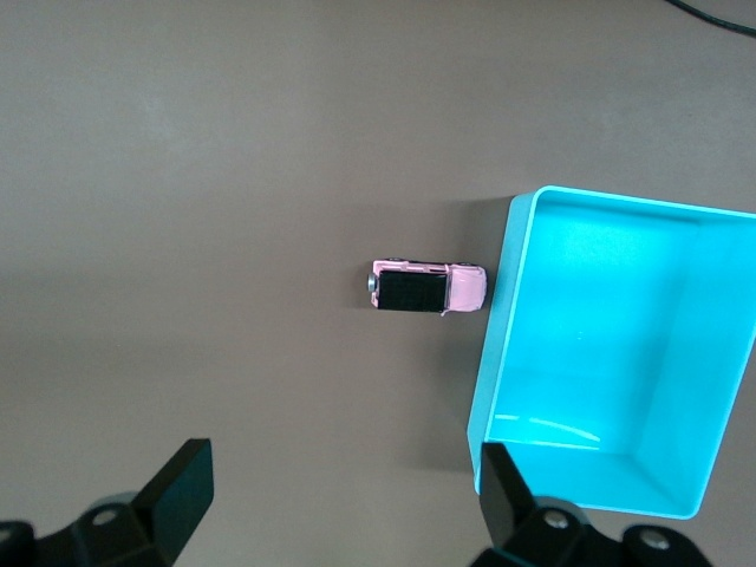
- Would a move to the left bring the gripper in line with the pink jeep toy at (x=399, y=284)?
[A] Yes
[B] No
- [B] No
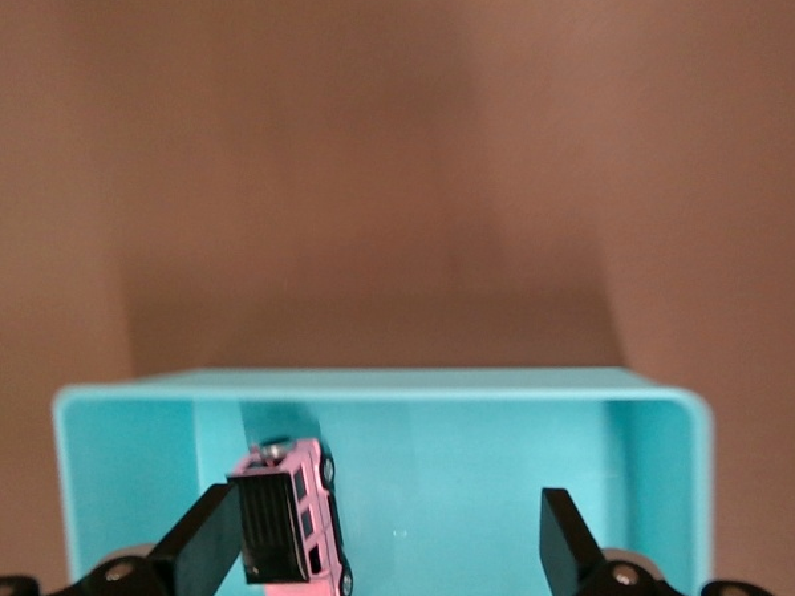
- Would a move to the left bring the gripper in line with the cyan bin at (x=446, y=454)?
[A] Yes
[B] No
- [B] No
